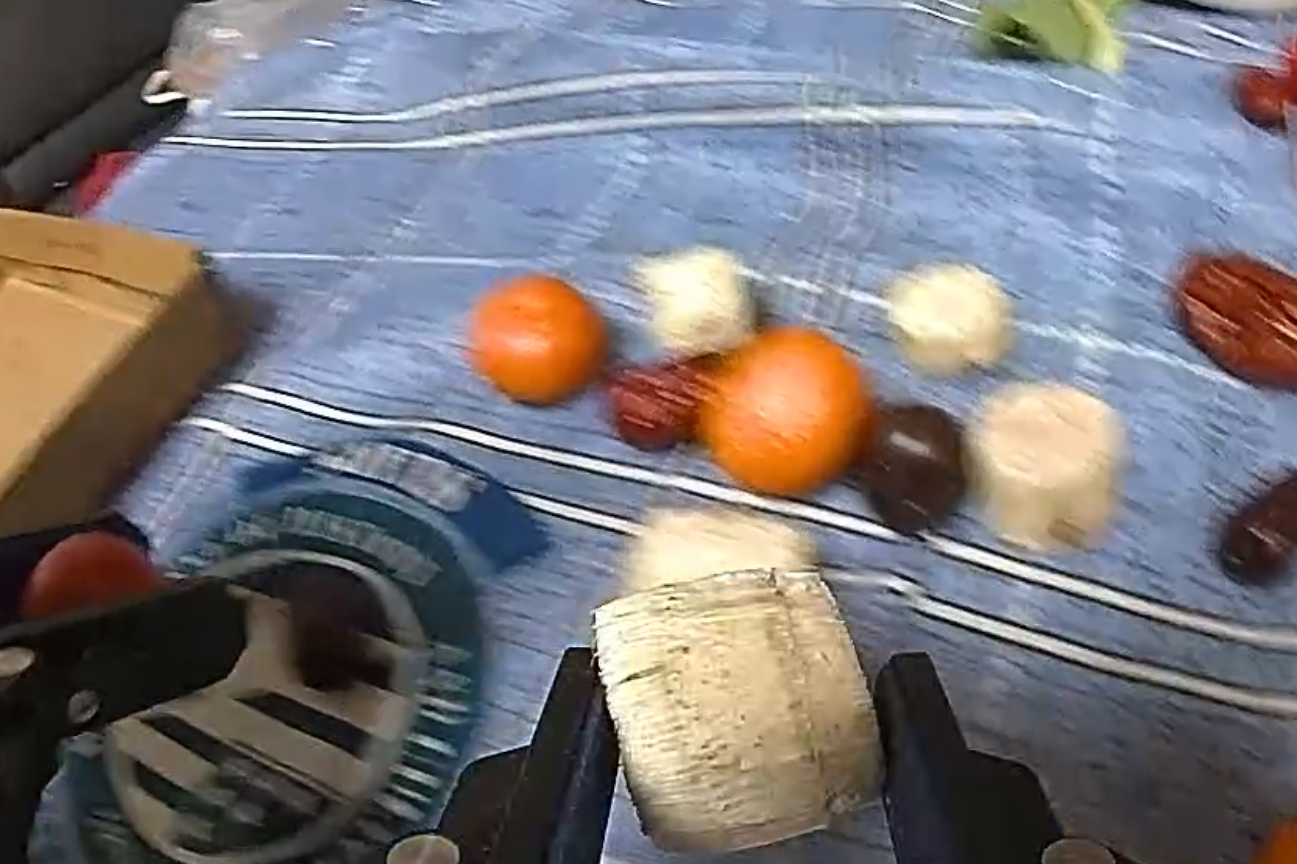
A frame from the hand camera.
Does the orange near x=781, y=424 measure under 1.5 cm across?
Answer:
Nope
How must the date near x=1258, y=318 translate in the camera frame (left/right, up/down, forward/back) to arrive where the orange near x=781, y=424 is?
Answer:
Left: 11.2 cm, then down: 2.5 cm, then back: 0.7 cm
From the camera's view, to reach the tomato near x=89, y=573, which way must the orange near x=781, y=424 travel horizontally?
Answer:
Left
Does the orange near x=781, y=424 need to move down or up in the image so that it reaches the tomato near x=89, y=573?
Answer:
Down
